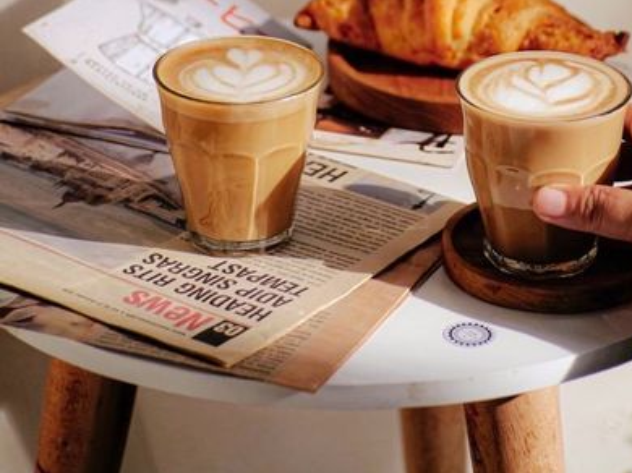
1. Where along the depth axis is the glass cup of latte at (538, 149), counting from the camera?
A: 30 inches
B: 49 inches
A
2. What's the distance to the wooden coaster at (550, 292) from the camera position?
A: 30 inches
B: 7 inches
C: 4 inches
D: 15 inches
A
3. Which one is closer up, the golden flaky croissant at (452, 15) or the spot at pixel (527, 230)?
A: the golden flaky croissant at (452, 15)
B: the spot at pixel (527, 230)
B
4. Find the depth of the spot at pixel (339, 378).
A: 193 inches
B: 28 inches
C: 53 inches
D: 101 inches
B
